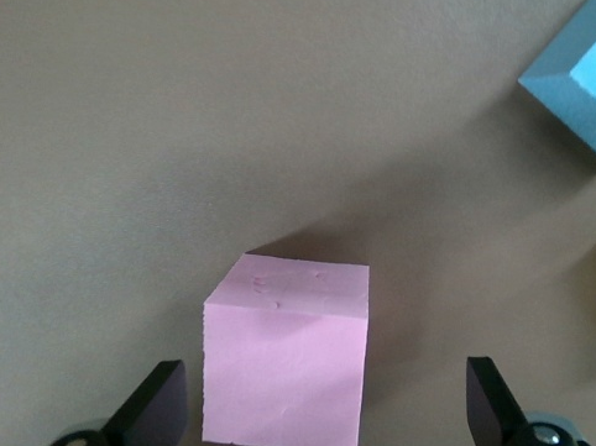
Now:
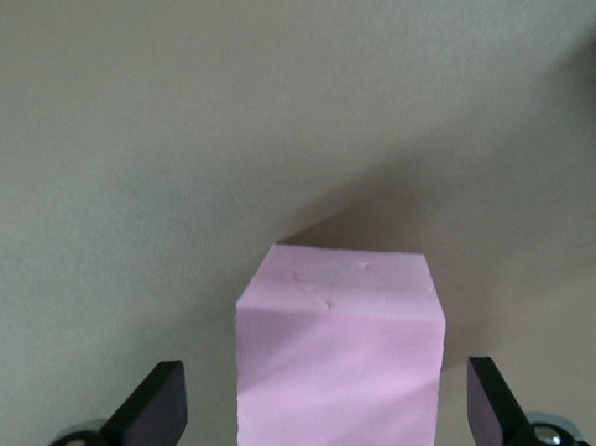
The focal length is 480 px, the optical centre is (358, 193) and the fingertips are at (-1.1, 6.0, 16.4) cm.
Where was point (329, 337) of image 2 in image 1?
[276, 331]
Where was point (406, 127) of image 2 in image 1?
[355, 160]
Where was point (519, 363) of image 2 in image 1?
[449, 361]
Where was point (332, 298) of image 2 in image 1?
[281, 299]
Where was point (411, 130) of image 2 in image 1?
[359, 162]
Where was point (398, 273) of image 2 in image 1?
[342, 281]
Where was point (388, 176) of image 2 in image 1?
[341, 199]
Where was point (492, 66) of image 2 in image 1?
[426, 112]
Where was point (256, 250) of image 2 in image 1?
[229, 258]
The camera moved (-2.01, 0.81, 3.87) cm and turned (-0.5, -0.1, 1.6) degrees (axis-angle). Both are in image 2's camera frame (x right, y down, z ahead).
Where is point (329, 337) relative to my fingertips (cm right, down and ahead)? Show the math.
In image 1: (276, 331)
Lens distortion: small
With the camera's turn undone = (276, 331) rotated by (0.5, 0.1, -1.6) degrees = (281, 329)
Parallax in x = 281 - 329 = -48 px
Pixels from centre = 281 - 358 = -77 px
Depth = (focal length × move right - pixels from centre × move ahead) / parallax = (480 × (-2.01) - (-77) × 3.87) / (-48) = (-964.8 - (-297.99)) / (-48) = -666.81 / (-48) = 13.9 cm
Right of the camera = (x - centre x) × depth / focal length = (329 - 358) × 13.9 / 480 = -0.8 cm
Down from the camera = (y - centre y) × depth / focal length = (337 - 193) × 13.9 / 480 = 4.2 cm
From the fingertips = (right, down, depth) - fingertips = (-0.8, 4.2, 13.9) - (-1.1, 6.0, 16.4) = (0.3, -1.8, -2.5) cm
If I closed now, would that point be between the fingertips? no
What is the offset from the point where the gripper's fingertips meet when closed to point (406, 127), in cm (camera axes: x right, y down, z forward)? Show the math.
In image 1: (355, 160)
Lens distortion: small
With the camera's turn undone = (355, 160) rotated by (0.5, 0.1, -1.6) degrees = (355, 156)
Parallax in x = 355 - 406 = -51 px
Pixels from centre = 355 - 358 = -3 px
Depth = (focal length × move right - pixels from centre × move ahead) / parallax = (480 × (-2.01) - (-3) × 3.87) / (-51) = (-964.8 - (-11.61)) / (-51) = -953.19 / (-51) = 18.7 cm
Right of the camera = (x - centre x) × depth / focal length = (406 - 358) × 18.7 / 480 = 1.9 cm
Down from the camera = (y - centre y) × depth / focal length = (127 - 193) × 18.7 / 480 = -2.6 cm
From the fingertips = (right, down, depth) - fingertips = (1.9, -2.6, 18.7) - (-1.1, 6.0, 16.4) = (3.0, -8.6, 2.3) cm
If I closed now, would that point be between the fingertips? no
